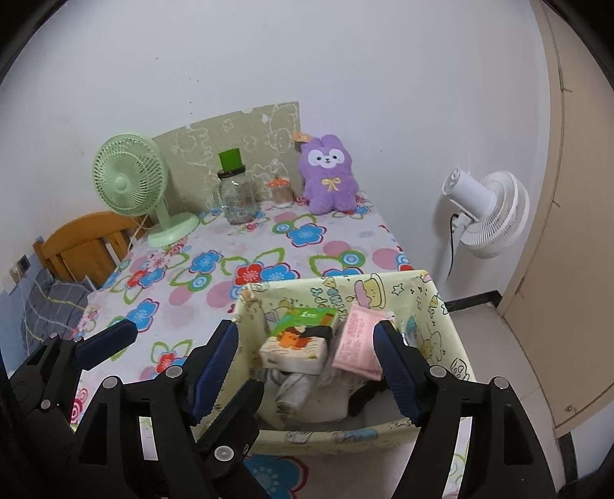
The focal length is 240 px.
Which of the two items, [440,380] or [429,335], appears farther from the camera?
[429,335]

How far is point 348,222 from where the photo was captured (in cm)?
51.9

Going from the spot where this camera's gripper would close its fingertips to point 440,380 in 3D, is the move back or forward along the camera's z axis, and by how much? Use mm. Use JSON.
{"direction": "back", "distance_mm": 66}

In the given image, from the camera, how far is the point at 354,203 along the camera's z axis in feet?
1.834

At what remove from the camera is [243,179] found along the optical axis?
527mm

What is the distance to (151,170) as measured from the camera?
16.38 inches

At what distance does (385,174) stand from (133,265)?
0.761 meters

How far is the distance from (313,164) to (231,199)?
21.7 centimetres

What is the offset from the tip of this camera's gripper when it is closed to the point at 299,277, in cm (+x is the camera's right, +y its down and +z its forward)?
(-1.1, -1.3, 26.1)

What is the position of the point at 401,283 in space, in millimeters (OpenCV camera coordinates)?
(99, 20, 228)

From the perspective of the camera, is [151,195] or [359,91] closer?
[151,195]

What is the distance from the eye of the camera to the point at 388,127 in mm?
568

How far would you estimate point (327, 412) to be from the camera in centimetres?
17.3

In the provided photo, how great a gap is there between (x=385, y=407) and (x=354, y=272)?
0.228 meters

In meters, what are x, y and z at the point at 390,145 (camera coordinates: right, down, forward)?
(0.249, -0.345, 0.602)

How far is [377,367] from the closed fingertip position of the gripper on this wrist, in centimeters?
7.8

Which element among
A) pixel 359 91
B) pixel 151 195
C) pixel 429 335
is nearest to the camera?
pixel 429 335

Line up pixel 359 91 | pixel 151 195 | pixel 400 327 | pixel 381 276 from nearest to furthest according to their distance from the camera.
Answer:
1. pixel 381 276
2. pixel 400 327
3. pixel 151 195
4. pixel 359 91

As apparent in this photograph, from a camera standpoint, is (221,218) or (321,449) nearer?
(321,449)

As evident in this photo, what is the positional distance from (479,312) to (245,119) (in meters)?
1.449

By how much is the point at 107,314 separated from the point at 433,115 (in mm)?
990

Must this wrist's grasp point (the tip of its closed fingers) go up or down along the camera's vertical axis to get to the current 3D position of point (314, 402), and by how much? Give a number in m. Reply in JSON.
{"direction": "down", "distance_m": 0.081}

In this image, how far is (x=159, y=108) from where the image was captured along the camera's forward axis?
1.587 feet

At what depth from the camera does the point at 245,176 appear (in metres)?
0.532

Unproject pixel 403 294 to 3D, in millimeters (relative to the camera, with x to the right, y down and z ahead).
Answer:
(105, 33, 236)

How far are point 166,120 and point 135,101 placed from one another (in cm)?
14.5

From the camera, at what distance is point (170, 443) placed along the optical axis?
0.042 meters
